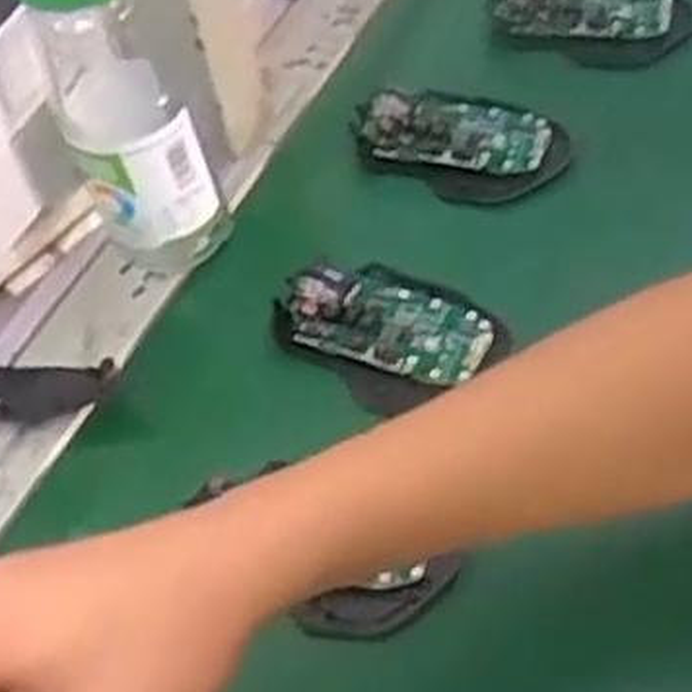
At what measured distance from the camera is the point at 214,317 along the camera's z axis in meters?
0.665

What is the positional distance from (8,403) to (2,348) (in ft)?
0.120

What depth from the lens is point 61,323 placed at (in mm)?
620

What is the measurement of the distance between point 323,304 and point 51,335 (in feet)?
0.452

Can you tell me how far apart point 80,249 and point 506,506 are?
34.2cm

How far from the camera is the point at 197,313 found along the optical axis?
26.17 inches

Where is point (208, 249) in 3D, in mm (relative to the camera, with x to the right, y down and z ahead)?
(-69, -49, 638)

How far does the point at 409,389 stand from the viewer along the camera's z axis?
559mm

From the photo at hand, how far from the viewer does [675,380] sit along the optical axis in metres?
0.382

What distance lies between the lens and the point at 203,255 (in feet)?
2.086

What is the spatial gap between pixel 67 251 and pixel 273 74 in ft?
0.509

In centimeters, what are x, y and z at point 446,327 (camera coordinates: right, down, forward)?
(4.7, -0.9, 57.2)

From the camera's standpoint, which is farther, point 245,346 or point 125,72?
point 245,346

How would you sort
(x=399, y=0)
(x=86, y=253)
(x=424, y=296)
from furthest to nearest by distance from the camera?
(x=399, y=0) → (x=86, y=253) → (x=424, y=296)

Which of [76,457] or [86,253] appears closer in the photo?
[76,457]

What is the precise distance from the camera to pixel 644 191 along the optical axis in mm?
648

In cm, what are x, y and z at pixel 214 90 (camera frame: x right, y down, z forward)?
(-6.6, -13.0, 63.8)

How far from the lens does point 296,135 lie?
0.696 m

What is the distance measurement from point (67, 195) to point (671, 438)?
0.357 meters

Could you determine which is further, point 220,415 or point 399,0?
point 399,0

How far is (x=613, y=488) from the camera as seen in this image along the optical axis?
39.6cm

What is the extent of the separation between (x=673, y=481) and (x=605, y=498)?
2.4 centimetres

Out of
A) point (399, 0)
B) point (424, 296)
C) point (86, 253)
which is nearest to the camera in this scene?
point (424, 296)
